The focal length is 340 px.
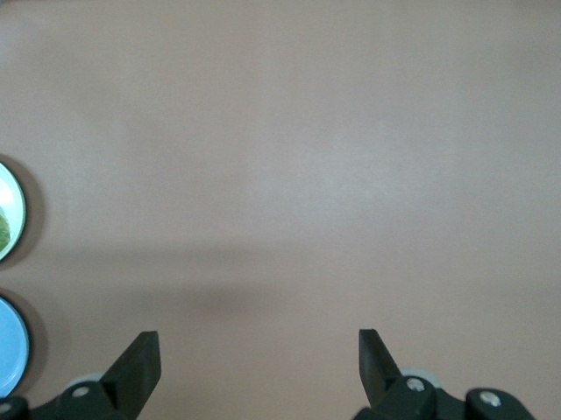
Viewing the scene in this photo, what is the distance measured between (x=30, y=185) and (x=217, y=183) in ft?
1.02

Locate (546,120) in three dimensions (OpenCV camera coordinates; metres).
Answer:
(0.426, -0.147, 0.542)

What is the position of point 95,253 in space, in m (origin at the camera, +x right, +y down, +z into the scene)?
(-0.308, 0.069, 0.554)

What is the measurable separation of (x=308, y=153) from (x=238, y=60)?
0.617ft

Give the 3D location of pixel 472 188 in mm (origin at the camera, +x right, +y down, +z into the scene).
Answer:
(306, -37, 545)

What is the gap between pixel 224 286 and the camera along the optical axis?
1.817 feet

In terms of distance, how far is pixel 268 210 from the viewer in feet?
1.81

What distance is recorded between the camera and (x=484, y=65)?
0.54 meters

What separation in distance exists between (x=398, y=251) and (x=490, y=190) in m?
0.18

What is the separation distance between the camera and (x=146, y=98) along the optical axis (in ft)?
1.80

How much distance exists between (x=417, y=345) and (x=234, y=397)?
1.026 feet

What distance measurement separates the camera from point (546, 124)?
0.54 m

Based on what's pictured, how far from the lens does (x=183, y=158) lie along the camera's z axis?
54.9 centimetres

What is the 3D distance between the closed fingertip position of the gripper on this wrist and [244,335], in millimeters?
419

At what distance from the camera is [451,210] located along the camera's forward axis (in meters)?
0.55

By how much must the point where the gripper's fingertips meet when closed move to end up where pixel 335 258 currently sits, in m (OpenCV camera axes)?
(0.096, 0.017, 0.388)

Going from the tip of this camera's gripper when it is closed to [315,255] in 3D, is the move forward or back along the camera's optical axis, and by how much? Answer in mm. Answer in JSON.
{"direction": "forward", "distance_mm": 388}

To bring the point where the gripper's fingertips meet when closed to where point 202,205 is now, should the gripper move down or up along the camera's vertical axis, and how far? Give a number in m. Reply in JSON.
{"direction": "up", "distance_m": 0.070}

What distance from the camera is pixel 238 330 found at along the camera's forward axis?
0.55m

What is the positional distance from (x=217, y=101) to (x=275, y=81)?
0.324 ft

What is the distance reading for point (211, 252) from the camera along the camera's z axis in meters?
0.55

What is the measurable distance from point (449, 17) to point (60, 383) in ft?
2.86
